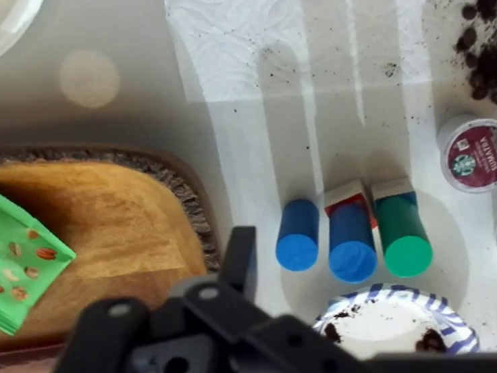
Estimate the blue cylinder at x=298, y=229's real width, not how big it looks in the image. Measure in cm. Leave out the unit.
2.6
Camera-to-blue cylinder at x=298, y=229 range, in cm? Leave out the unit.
33.2
